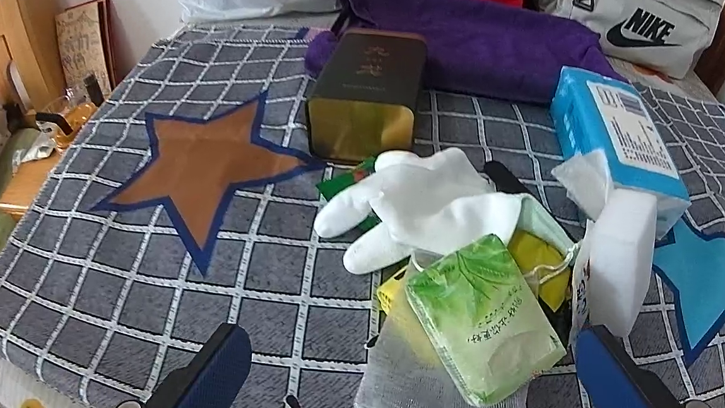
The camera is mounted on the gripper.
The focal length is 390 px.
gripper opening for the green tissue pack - 0.056 m
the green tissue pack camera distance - 0.176 m
